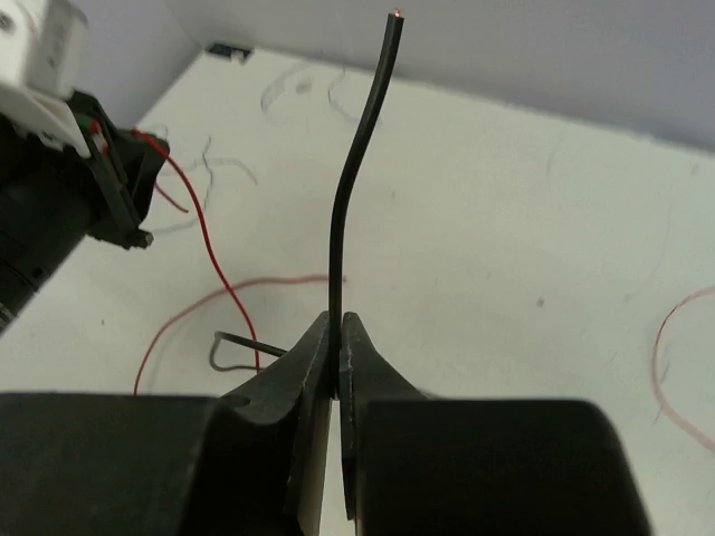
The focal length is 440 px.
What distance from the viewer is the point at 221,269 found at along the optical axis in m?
0.571

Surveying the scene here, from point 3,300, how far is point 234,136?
0.544m

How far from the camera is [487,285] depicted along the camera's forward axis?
1.505 feet

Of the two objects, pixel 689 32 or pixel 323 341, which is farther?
pixel 689 32

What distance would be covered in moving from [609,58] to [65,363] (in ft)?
2.360

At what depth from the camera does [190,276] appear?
581mm

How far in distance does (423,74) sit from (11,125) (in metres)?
0.476

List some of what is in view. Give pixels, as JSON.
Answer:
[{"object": "black cable", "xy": [352, 168]}, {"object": "pale red strand", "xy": [268, 280]}]

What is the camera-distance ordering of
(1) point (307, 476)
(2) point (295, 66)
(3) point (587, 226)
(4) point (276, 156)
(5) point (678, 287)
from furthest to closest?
(2) point (295, 66) → (4) point (276, 156) → (3) point (587, 226) → (5) point (678, 287) → (1) point (307, 476)

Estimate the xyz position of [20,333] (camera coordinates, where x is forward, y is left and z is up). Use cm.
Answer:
(62.4, 48.7, -8.5)

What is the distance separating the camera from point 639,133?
456 mm

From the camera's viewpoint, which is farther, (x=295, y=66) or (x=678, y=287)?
(x=295, y=66)

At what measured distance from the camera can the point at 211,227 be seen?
615 millimetres

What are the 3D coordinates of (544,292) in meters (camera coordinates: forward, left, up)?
(0.438, -0.188, -0.017)

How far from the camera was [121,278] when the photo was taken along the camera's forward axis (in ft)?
2.022

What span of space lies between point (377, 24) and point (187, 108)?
1.325 feet

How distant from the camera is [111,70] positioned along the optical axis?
73.1cm

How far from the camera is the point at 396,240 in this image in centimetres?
51.8
